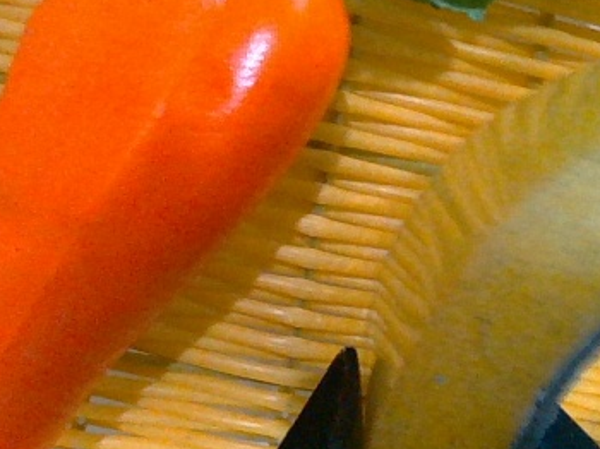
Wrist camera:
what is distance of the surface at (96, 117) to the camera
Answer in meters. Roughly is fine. 0.09 m.
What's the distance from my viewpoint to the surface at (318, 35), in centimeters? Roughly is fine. 9 cm.
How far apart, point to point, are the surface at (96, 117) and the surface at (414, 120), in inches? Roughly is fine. 2 in.
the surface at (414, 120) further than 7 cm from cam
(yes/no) Yes.
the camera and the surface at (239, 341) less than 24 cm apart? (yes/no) Yes.
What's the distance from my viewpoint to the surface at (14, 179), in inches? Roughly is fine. 4 in.
